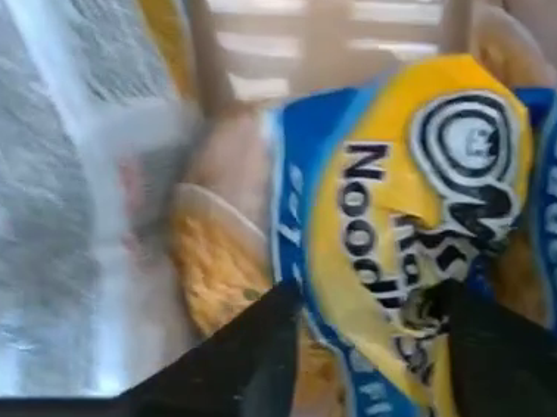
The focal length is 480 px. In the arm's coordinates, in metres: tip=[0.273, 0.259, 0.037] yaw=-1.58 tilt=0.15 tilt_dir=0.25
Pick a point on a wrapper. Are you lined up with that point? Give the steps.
Wrapper: pixel (428, 279)
Going straight down, the gripper lands at: (373, 296)
Offset right in the picture ≈ 0.009 m
Offset up in the picture ≈ 0.009 m
Picture right, in the arm's axes = (cos(yaw), sin(yaw)) = (cos(-1.58), sin(-1.58)) = (-0.009, -1.000)
Picture up, in the arm's axes = (-sin(yaw), cos(yaw)) = (1.000, -0.009)
Move = offset right × picture right + offset up × picture up = 0.009 × (-0.009, -1.000) + 0.009 × (1.000, -0.009) = (0.009, -0.009) m
Goal = tip + move = (0.273, 0.259) + (0.009, -0.009) = (0.282, 0.250) m
Distance to move = √(0.009² + (-0.009)²) = 0.013 m
Lined up (within 0.02 m)? 0.013 < 0.02, so yes
